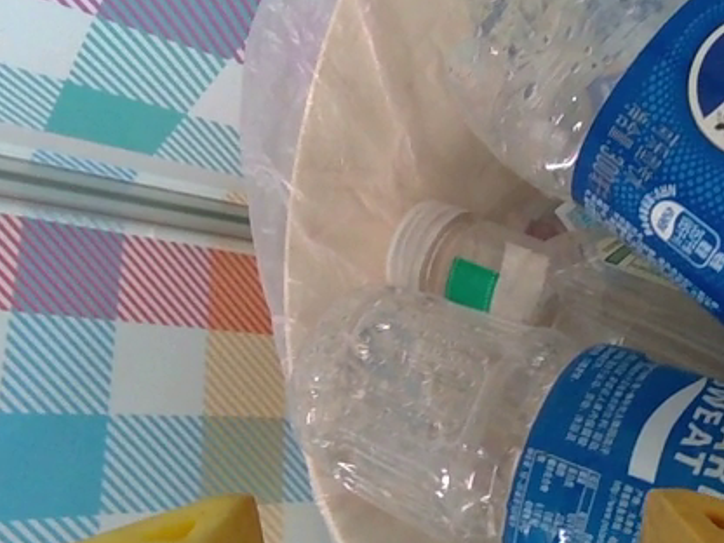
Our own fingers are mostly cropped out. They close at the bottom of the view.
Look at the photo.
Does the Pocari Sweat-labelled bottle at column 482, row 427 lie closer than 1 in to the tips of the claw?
no
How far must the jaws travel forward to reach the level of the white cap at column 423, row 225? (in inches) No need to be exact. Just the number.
7
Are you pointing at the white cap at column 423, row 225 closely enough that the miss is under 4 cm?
yes
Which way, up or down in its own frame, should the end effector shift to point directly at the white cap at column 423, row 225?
down
